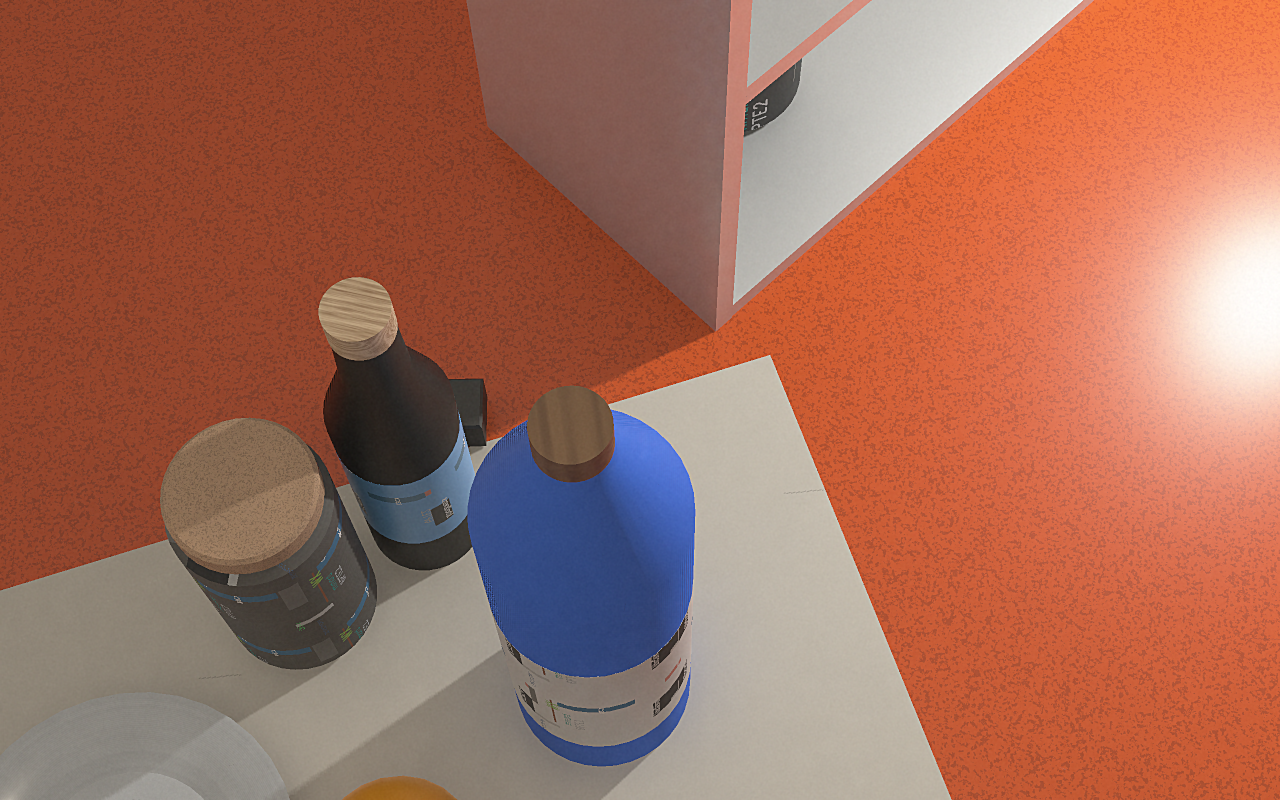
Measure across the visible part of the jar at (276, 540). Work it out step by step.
Actual span ≈ 7.2 cm
Opposite edges: (196, 581), (344, 507)
Span in pixels = √((344 - 196)² + (581 - 507)²) = 165 px
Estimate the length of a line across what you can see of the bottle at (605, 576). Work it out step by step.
Actual span ≈ 8.5 cm
Opposite edges: (481, 576), (692, 576)
Span in pixels = 692 - 481 = 211 px
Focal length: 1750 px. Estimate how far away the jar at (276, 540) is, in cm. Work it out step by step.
Distance = focal length · actual span / span in pixels = 1750 · 7.2 / 165 = 76.4 cm
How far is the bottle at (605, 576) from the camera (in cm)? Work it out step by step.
Distance = focal length · actual span / span in pixels = 1750 · 8.5 / 211 = 70.5 cm
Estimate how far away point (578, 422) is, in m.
0.602
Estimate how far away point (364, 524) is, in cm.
92.2
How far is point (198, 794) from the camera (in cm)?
85.8
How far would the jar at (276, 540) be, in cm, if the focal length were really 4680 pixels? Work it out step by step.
Distance = focal length · actual span / span in pixels = 4680 · 7.2 / 165 = 204.2 cm
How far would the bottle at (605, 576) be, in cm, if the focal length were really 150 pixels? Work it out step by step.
Distance = focal length · actual span / span in pixels = 150 · 8.5 / 211 = 6.0 cm
